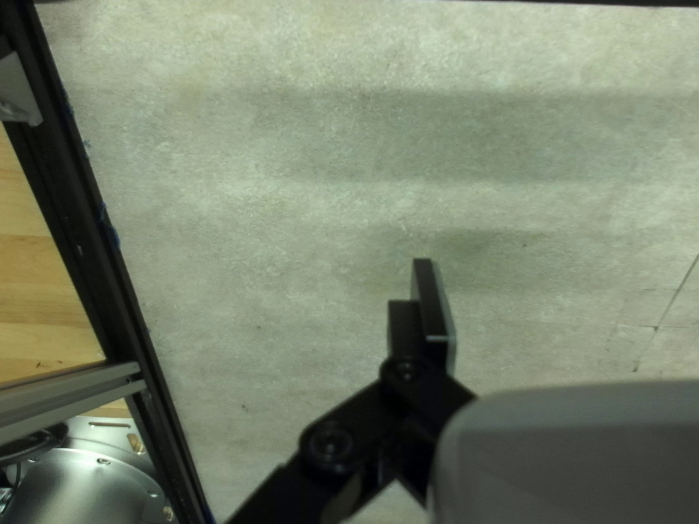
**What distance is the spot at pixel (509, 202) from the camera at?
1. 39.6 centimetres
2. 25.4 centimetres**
2

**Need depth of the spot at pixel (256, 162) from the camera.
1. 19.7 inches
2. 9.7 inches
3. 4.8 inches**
2

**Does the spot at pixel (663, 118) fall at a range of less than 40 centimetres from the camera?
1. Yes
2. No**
1

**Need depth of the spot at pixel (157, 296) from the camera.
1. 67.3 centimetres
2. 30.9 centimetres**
2

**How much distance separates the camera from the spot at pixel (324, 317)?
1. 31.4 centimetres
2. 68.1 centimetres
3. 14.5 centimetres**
1

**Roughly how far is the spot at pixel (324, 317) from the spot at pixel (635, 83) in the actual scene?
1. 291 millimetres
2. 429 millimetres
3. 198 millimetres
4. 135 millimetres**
3

